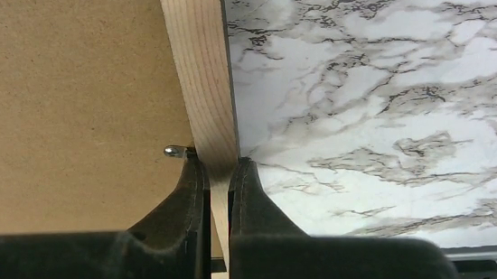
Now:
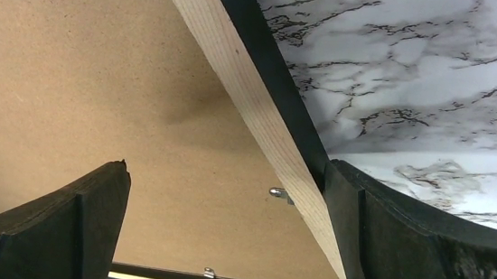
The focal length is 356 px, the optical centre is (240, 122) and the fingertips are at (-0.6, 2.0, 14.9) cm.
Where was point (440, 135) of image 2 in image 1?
[449, 110]
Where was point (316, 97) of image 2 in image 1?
[359, 75]
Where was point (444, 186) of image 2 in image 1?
[427, 154]
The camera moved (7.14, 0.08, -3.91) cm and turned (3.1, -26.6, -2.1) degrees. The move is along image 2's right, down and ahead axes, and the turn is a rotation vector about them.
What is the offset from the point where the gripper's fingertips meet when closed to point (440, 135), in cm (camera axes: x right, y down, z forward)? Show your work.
In image 1: (449, 110)
Lens distortion: small
Corrected for the turn = (449, 110) rotated by (-3.1, 26.6, 2.1) degrees = (789, 145)
Disparity in x = 789 − 440 = 349 px
Pixels from centre = 789 − 240 = 549 px
Depth = (focal length × move right − pixels from centre × move ahead) ÷ disparity = (356 × 7.14 − 549 × (-3.91)) ÷ 349 = (2541.84 − (-2146.59)) ÷ 349 = 4688.43 ÷ 349 = 13.4 cm
Right of the camera = (x − centre x) × depth ÷ focal length = (440 − 240) × 13.4 ÷ 356 = 7.5 cm
Down from the camera = (y − centre y) × depth ÷ focal length = (135 − 122) × 13.4 ÷ 356 = 0.5 cm
Offset = (right, down, depth) − fingertips = (7.5, 0.5, 13.4) − (-0.6, 2.0, 14.9) = (8.1, -1.5, -1.5) cm
Is that point where the fingertips would close? no
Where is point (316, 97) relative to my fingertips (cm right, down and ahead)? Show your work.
In image 1: (359, 75)
Lens distortion: small
Corrected for the turn = (359, 75) rotated by (-3.1, 26.6, 2.1) degrees = (597, 92)
Disparity in x = 597 − 316 = 281 px
Pixels from centre = 597 − 240 = 357 px
Depth = (focal length × move right − pixels from centre × move ahead) ÷ disparity = (356 × 7.14 − 357 × (-3.91)) ÷ 281 = (2541.84 − (-1395.87)) ÷ 281 = 3937.71 ÷ 281 = 14.0 cm
Right of the camera = (x − centre x) × depth ÷ focal length = (316 − 240) × 14.0 ÷ 356 = 3.0 cm
Down from the camera = (y − centre y) × depth ÷ focal length = (97 − 122) × 14.0 ÷ 356 = -1.0 cm
Offset = (right, down, depth) − fingertips = (3.0, -1.0, 14.0) − (-0.6, 2.0, 14.9) = (3.6, -3.0, -0.9) cm
Is that point where the fingertips would close? no
